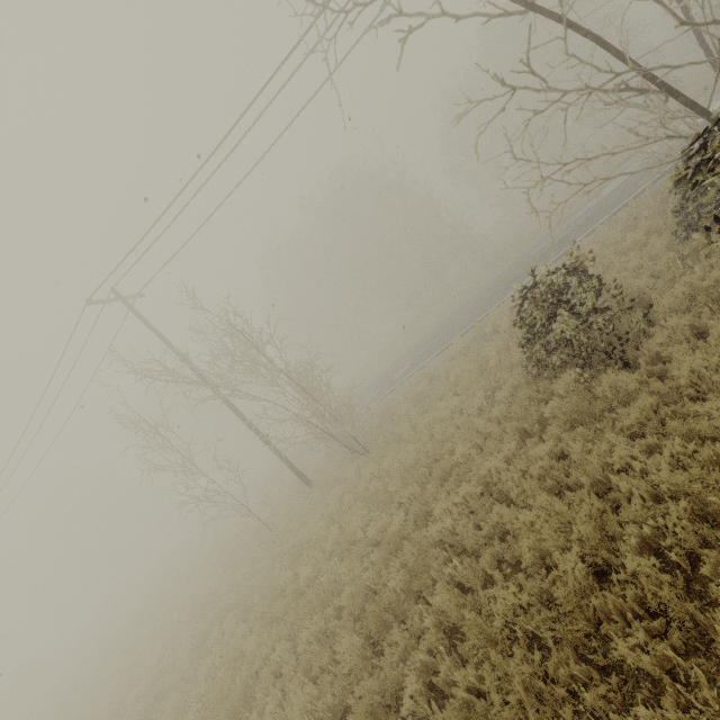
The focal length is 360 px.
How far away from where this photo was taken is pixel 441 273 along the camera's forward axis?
34.1 meters

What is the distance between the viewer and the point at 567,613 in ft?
13.8

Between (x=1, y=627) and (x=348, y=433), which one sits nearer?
(x=348, y=433)

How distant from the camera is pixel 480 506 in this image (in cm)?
683

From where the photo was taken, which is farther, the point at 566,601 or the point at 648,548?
the point at 648,548

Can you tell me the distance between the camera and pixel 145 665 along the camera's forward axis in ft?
47.5

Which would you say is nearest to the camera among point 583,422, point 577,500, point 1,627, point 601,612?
point 601,612

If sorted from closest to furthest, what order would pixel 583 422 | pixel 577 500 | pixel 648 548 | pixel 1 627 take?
pixel 648 548
pixel 577 500
pixel 583 422
pixel 1 627

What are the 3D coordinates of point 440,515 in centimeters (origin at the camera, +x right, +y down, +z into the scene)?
(169, 328, 757)

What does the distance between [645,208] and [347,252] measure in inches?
1202

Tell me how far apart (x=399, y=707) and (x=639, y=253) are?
12106mm

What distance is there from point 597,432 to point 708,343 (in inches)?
91.2

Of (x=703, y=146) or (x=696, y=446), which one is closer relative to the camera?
(x=703, y=146)

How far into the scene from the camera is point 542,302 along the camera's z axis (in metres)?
7.46

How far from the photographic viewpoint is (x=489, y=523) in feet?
21.5

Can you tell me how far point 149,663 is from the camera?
13.9m

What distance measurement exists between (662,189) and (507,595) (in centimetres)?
1590

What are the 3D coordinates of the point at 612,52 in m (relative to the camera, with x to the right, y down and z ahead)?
(3.93, -4.78, 5.60)

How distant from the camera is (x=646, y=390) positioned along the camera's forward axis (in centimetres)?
622
